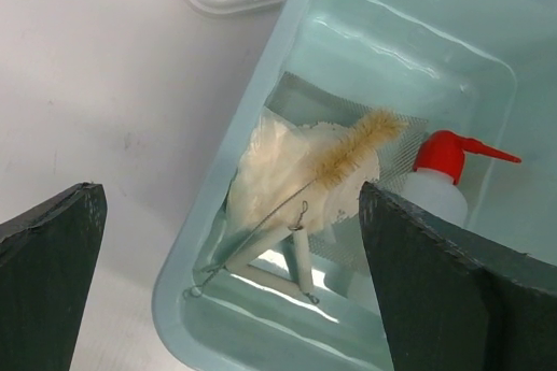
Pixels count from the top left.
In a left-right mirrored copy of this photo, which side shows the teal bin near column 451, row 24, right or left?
left
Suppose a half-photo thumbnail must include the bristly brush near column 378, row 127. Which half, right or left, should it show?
right
